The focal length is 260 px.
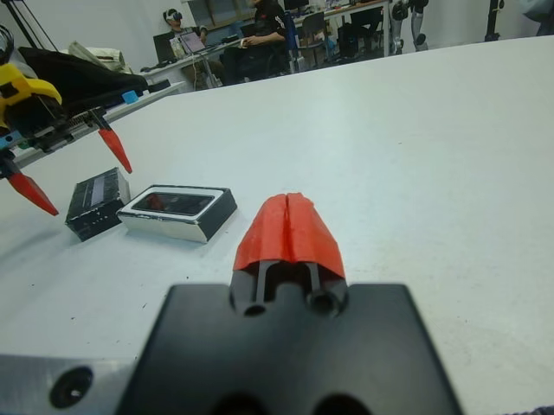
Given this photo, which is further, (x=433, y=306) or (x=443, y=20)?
(x=443, y=20)

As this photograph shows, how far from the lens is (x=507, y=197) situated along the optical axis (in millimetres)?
167

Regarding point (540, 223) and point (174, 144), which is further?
point (174, 144)

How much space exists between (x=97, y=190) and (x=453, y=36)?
3.614 metres

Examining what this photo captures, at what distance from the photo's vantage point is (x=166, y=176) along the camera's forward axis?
1.118 feet

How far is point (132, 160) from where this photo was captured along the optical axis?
43.0cm

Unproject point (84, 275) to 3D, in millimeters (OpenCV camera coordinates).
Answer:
(-170, 43, 217)

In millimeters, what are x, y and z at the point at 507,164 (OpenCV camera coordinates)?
(170, -45, 195)

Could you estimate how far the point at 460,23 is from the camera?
8.382 ft

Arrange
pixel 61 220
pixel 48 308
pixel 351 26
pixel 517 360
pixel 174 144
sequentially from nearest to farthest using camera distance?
1. pixel 517 360
2. pixel 48 308
3. pixel 61 220
4. pixel 174 144
5. pixel 351 26

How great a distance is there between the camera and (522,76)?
33.0 centimetres

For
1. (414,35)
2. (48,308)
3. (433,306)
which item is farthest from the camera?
(414,35)

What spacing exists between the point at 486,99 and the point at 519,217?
0.739 ft

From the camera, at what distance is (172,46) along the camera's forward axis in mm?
2738

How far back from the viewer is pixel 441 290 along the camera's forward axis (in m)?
0.129

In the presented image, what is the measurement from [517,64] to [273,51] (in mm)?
2503

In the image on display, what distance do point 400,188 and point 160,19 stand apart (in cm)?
384.6

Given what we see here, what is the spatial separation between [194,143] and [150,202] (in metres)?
0.217

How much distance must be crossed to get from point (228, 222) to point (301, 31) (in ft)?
10.060

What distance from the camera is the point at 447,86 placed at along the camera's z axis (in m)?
0.361

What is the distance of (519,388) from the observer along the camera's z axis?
90mm

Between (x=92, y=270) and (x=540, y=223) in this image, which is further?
(x=92, y=270)

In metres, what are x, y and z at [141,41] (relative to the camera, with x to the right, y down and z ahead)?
(-1.556, -1.983, 2.760)
